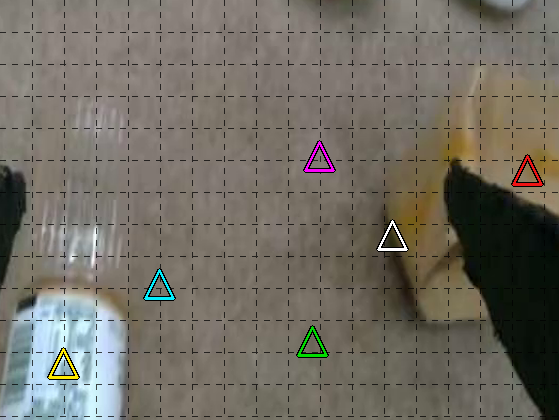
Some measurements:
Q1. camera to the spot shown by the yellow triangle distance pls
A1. 0.204 m

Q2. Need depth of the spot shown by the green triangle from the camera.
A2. 0.314 m

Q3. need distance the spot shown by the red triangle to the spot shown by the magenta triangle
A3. 0.131 m

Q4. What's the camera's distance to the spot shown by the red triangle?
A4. 0.361 m

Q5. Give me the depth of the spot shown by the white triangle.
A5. 0.372 m

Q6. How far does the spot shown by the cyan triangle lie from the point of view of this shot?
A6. 0.287 m

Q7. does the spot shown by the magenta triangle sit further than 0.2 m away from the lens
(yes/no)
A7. Yes

